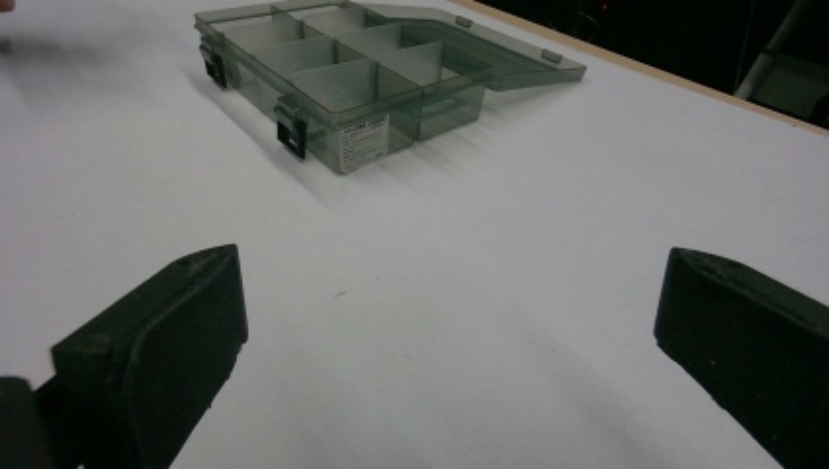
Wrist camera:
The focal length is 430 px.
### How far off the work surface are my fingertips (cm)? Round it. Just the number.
7

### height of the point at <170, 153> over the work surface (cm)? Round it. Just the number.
0

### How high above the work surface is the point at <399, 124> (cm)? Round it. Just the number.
2

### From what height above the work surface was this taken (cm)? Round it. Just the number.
15

